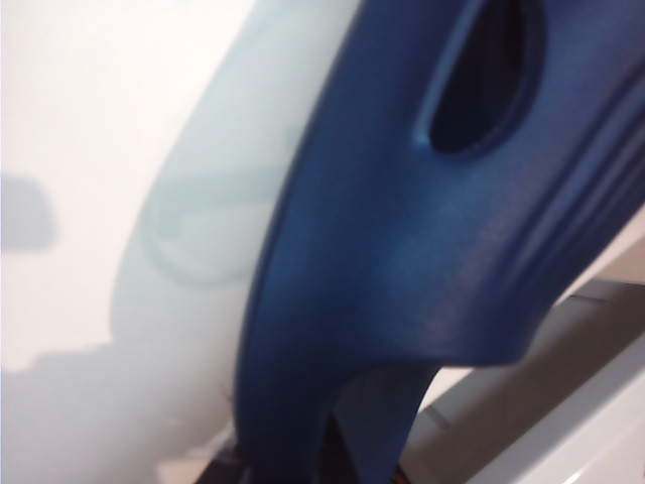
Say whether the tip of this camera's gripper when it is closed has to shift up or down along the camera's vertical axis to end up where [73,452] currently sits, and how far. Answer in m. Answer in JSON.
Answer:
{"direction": "down", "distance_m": 0.040}

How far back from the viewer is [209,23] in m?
0.164

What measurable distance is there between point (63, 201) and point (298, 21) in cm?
10.4

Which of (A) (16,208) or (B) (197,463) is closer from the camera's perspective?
(A) (16,208)

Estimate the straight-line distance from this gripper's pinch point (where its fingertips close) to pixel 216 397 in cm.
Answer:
10.0

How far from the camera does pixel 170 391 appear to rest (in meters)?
0.178

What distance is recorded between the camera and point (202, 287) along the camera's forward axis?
176mm

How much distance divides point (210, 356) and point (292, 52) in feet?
0.393

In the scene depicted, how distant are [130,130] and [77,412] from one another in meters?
0.105

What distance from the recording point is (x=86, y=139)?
6.26 inches

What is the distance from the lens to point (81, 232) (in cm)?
16.1

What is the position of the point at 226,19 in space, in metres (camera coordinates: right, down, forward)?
(-0.037, -0.080, 0.164)

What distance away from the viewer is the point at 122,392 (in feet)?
0.567

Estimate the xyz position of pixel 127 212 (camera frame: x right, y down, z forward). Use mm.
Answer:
(-73, -11, 165)

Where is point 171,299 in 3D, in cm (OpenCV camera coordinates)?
(-6.0, 2.1, 17.4)

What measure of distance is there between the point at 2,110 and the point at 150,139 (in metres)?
0.046

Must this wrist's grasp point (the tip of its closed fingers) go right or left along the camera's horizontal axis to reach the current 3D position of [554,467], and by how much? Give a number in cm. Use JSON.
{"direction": "right", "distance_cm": 12.9}

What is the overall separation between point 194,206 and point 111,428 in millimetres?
89

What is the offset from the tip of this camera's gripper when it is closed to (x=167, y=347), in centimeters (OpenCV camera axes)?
(-5.3, 0.2, 8.1)

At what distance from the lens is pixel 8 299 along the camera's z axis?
0.519 ft

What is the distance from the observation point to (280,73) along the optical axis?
170 mm

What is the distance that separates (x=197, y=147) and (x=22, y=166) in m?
0.057

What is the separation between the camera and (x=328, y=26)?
166 millimetres
